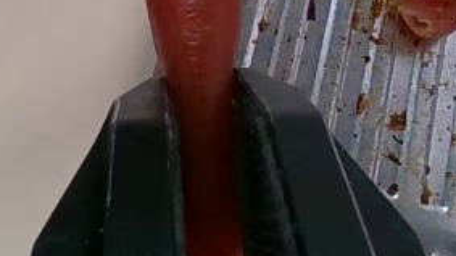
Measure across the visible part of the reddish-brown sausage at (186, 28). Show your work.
True size ≈ 1.3 cm
Edges: (153, 33), (239, 21)
Size in pixels = √((239 − 153)² + (33 − 21)²) = 87 px
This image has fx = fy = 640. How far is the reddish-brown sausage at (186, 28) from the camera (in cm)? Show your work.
Distance = focal length × true size / size in pixels = 640 × 1.3 / 87 = 9.6 cm
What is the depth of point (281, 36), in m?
0.175
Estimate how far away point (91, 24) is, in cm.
17.3
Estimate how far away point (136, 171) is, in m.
0.068
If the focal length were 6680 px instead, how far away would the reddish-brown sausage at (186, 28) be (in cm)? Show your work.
Distance = focal length × true size / size in pixels = 6680 × 1.3 / 87 = 99.8 cm
